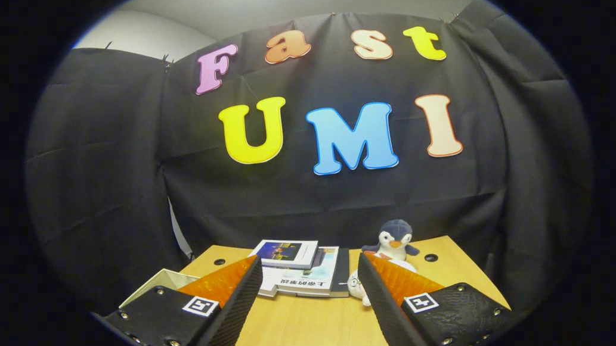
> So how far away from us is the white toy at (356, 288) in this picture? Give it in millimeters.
The depth of the white toy at (356, 288) is 428 mm.
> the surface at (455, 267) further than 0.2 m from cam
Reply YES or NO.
YES
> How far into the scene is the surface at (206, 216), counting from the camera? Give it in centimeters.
Looking through the camera, the surface at (206, 216) is about 93.1 cm away.
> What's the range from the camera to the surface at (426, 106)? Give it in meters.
From the viewpoint of this photo, the surface at (426, 106) is 0.667 m away.
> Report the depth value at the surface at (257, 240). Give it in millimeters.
Seen from the camera, the surface at (257, 240) lies at a depth of 903 mm.
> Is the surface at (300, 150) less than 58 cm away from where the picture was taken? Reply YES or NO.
NO
